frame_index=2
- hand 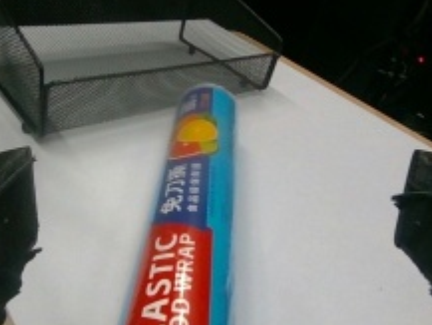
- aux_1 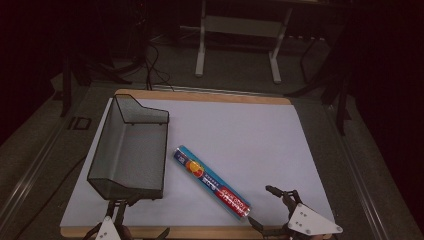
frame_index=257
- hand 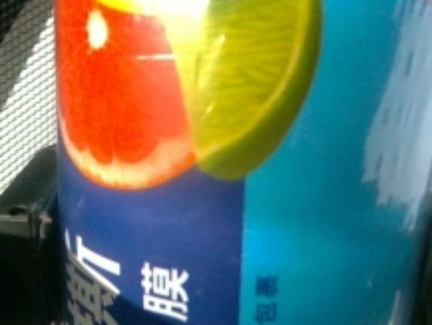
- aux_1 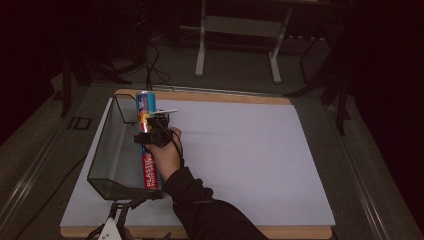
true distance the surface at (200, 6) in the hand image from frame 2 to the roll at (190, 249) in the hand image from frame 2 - 439 millimetres
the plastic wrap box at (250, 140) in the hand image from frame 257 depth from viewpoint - 48 millimetres
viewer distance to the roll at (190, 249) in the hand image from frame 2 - 228 millimetres
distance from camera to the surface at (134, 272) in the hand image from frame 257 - 56 millimetres
